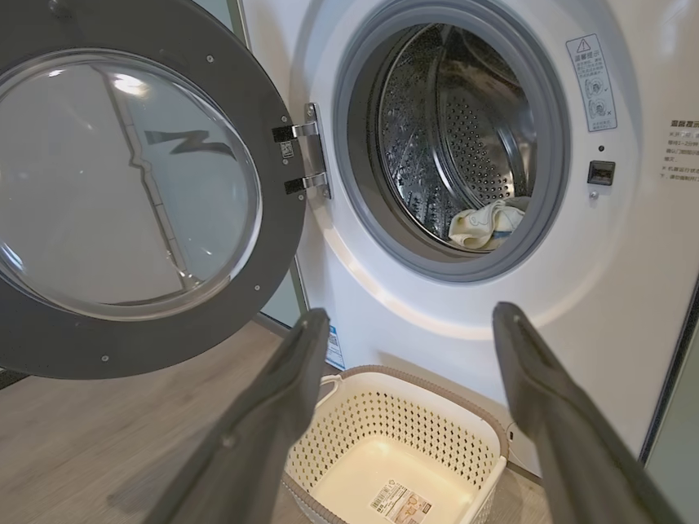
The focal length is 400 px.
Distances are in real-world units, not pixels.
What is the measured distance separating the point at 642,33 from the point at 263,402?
0.348 metres

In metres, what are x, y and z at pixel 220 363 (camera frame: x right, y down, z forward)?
(-0.311, 0.247, 1.007)

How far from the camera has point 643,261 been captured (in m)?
0.317

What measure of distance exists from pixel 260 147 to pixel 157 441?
0.623 m

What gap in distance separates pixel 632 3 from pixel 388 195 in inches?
15.39

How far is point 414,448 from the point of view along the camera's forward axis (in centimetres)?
64.2

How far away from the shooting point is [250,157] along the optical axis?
519 mm

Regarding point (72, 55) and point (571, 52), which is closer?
point (571, 52)

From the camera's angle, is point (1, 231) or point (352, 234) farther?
point (352, 234)

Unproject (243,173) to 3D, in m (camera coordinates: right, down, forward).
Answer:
(-0.136, -0.115, 0.537)

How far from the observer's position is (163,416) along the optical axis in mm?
871

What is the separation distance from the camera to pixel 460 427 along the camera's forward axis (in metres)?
0.561

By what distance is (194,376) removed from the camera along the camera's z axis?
97.3cm

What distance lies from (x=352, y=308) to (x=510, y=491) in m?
0.385

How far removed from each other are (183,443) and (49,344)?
0.414 meters

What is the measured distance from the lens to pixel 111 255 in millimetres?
486

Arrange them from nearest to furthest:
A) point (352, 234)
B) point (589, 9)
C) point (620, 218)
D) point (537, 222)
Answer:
point (589, 9) → point (620, 218) → point (537, 222) → point (352, 234)

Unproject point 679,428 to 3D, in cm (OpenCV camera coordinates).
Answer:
(33.8, 17.3, 35.2)

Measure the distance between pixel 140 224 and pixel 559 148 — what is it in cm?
46.8

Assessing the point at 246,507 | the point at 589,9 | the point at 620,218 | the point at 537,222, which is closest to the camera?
the point at 246,507

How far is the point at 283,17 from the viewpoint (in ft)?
1.713

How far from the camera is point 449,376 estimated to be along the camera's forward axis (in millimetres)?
590

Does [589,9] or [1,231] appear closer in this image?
[589,9]
